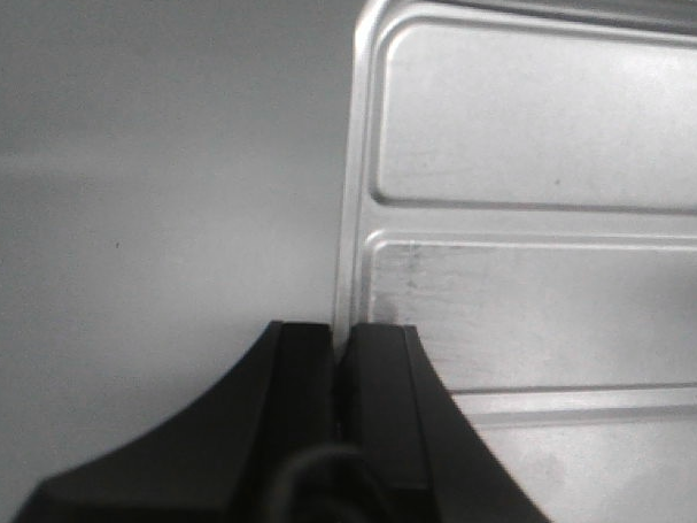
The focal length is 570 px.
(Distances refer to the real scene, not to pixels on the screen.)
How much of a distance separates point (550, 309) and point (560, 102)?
2.07 inches

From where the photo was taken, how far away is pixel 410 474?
73 mm

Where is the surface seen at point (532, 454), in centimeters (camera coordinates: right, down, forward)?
(5.0, 5.3, 16.1)

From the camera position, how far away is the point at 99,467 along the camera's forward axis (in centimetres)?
6.4

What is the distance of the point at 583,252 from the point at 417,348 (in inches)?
2.53

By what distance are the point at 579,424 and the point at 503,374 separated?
1.09 inches

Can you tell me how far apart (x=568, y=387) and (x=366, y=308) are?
0.202 ft

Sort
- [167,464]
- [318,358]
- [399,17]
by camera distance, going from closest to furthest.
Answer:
[167,464]
[318,358]
[399,17]

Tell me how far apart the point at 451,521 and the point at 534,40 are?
4.52 inches

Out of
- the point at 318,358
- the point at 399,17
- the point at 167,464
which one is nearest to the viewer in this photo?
the point at 167,464

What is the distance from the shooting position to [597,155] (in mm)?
144

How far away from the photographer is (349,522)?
77mm

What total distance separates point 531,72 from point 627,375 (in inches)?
3.41

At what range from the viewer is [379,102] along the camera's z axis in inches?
5.36

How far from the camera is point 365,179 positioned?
137mm

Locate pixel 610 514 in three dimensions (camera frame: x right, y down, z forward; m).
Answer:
(0.075, 0.072, 0.169)

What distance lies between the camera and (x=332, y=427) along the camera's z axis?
0.089 meters

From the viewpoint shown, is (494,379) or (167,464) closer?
(167,464)

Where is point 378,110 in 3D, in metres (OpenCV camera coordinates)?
(0.007, -0.036, 0.136)

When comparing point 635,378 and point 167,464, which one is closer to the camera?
point 167,464

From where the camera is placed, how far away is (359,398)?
92 millimetres

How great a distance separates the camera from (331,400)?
0.315 feet

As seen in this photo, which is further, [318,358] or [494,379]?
[494,379]
